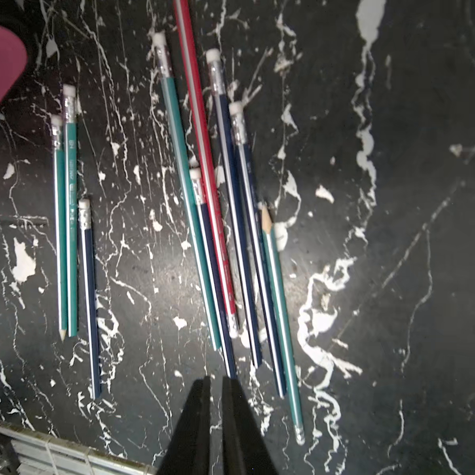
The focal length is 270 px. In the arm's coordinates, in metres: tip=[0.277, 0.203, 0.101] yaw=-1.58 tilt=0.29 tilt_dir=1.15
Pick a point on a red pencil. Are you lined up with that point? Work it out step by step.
Red pencil: at (227, 287)
Where the gripper would land: (253, 279)
Offset right in the image ≈ -0.017 m
Offset up in the image ≈ -0.008 m
Image right, in the arm's axes = (cos(yaw), sin(yaw)) = (cos(-1.58), sin(-1.58)) = (-0.009, -1.000)
Image up, in the arm's axes = (-sin(yaw), cos(yaw)) = (1.000, -0.009)
Move = offset right × image right + offset up × image up = -0.017 × (-0.009, -1.000) + (-0.008) × (1.000, -0.009) = (-0.008, 0.017) m
Target = tip + move = (0.277, 0.203) + (-0.008, 0.017) = (0.269, 0.220) m
Distance to move = √((-0.008)² + 0.017²) = 0.019 m
Lined up (within 0.02 m)? 0.019 < 0.02, so yes
